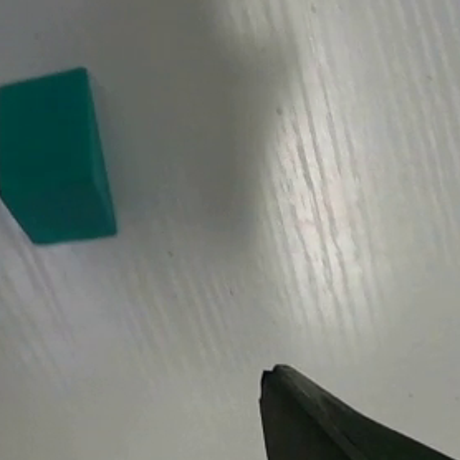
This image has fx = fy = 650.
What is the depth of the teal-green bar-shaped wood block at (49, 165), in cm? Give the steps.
Actual size ≈ 4.6 cm
Edges: (33, 78), (64, 243)
Size in pixels = sqrt((64 - 33)^2 + (243 - 78)^2) = 168 px
Distance from the camera = focal length * actual size / size in pixels = 650 * 4.6 / 168 = 17.8 cm
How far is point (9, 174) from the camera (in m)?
0.164
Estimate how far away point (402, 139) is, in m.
0.175
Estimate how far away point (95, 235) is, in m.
0.189
